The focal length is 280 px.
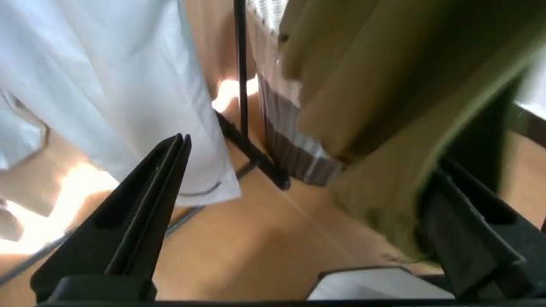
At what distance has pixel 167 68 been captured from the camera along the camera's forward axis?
0.261 meters

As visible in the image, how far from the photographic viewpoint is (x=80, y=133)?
396mm

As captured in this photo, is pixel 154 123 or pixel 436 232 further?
pixel 154 123

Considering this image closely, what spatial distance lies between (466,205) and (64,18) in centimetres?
27.3

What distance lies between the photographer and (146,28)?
8.73 inches

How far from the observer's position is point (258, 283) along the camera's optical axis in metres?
0.697

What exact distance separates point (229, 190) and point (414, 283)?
0.363 meters

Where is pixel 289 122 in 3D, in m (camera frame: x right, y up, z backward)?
(0.035, 0.070, -0.630)

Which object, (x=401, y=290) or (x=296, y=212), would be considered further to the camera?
(x=296, y=212)

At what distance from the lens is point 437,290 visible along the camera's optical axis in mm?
473

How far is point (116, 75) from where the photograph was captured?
24.6cm

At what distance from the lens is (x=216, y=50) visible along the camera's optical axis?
80.9 cm

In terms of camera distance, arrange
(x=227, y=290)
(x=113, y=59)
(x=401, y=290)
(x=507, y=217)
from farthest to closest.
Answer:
(x=227, y=290) > (x=401, y=290) > (x=113, y=59) > (x=507, y=217)

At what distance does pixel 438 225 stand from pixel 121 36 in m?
0.243

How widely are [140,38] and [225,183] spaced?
0.326m

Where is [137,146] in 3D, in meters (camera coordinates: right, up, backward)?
(-0.164, 0.009, -0.343)

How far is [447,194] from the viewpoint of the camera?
0.102m

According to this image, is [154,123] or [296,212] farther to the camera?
[296,212]

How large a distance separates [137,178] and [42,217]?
31.88 inches

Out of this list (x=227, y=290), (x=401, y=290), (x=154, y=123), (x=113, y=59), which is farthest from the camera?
(x=227, y=290)

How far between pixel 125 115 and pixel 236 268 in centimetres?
53.3

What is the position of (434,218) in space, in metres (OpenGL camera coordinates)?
(0.063, -0.025, -0.110)

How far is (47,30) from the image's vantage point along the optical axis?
0.217 meters
